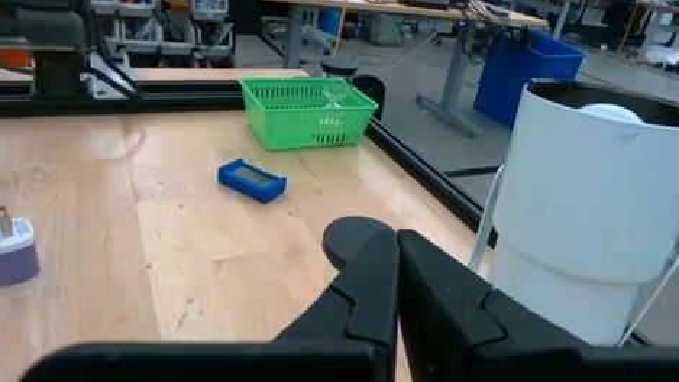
[INFO] viewer distance to the point at (0, 297) (m): 0.3
[INFO] the point at (550, 71) range from camera (m): 2.8
[INFO] sensor-to-point at (311, 29) distance (m): 3.5
[INFO] depth at the point at (201, 304) (m): 0.3
[INFO] point-to-point distance the point at (201, 304)–the point at (665, 300) (m): 1.9
[INFO] larger camera distance the point at (298, 313) or the point at (611, 12): point at (611, 12)
